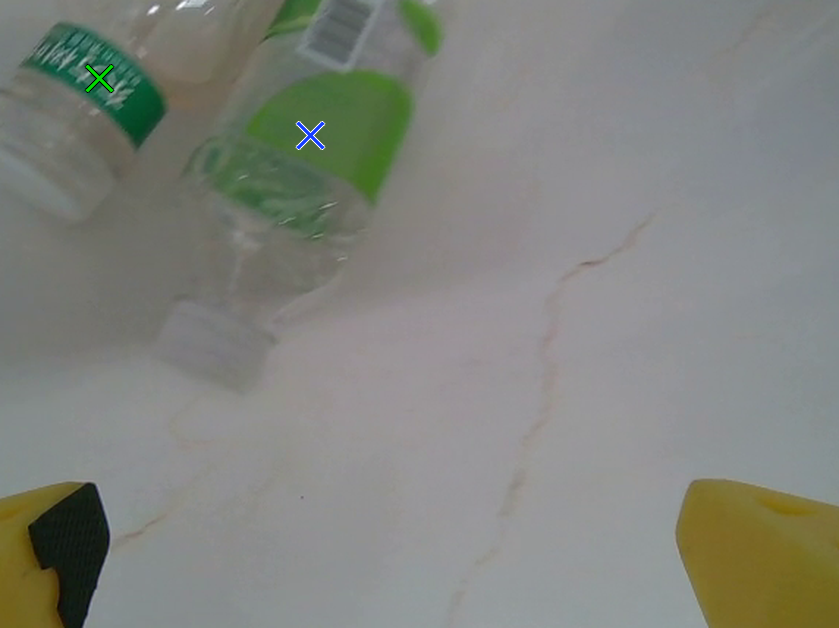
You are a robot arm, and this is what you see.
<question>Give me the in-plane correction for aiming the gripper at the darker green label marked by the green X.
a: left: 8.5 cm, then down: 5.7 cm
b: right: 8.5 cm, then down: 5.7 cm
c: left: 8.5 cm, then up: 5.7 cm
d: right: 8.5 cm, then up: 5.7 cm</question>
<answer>c</answer>
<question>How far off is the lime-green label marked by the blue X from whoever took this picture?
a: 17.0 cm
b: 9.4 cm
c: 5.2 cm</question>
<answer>a</answer>
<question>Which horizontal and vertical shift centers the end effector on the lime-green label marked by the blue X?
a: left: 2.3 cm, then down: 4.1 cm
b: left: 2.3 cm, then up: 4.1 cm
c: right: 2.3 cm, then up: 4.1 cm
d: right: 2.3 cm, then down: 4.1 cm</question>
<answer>b</answer>
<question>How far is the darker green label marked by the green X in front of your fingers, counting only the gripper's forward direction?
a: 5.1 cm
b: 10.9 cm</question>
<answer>b</answer>
